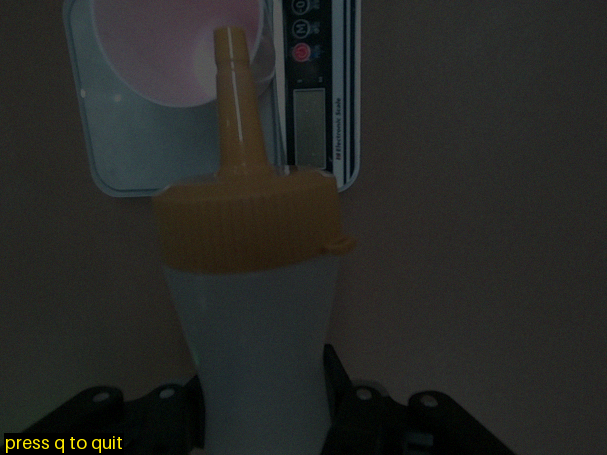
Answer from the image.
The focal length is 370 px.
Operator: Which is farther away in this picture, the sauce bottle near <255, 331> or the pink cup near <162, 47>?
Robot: pink cup
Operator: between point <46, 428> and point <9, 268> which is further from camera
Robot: point <9, 268>
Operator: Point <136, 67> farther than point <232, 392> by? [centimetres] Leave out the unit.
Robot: 6.0
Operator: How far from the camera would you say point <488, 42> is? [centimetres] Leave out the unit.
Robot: 24.5
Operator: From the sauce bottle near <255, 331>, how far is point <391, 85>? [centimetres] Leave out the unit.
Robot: 21.5
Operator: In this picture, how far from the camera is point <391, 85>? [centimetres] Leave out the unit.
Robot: 26.2
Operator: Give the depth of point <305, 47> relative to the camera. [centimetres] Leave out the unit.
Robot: 24.5
